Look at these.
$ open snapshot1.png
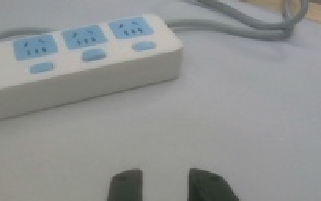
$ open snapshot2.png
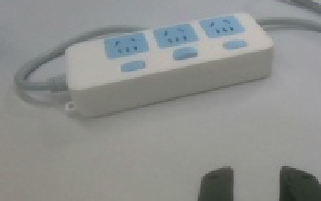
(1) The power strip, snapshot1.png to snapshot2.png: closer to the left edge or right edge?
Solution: right edge
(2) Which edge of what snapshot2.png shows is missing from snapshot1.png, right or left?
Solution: left
